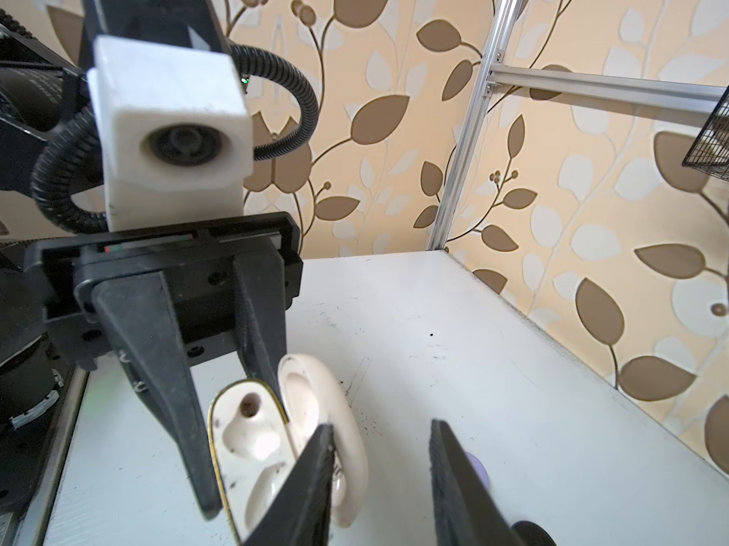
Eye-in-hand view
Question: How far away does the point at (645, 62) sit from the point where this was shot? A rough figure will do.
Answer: Looks like 45 cm.

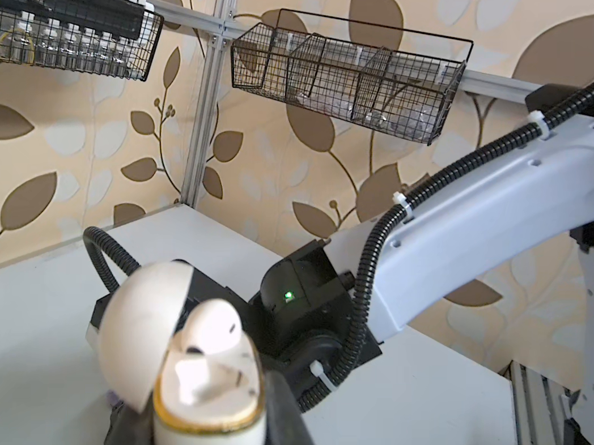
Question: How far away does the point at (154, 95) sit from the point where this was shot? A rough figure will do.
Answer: Looks like 73 cm.

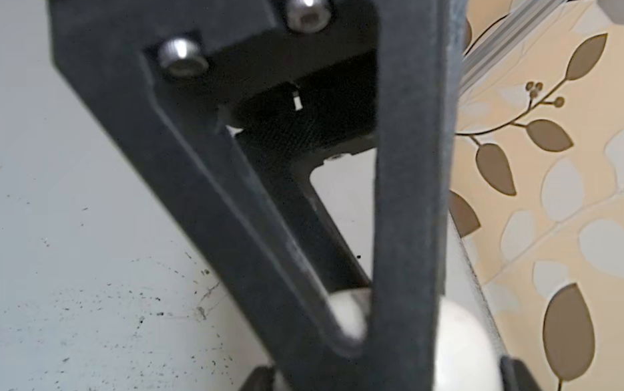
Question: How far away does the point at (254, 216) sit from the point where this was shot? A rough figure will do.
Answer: Looks like 8 cm.

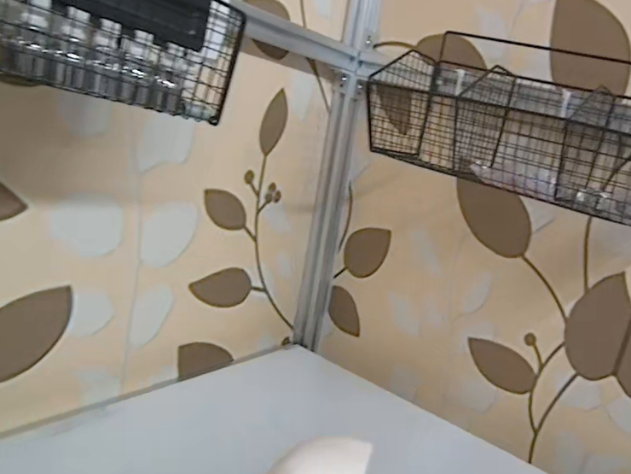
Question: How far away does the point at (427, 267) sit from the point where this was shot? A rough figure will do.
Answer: Looks like 83 cm.

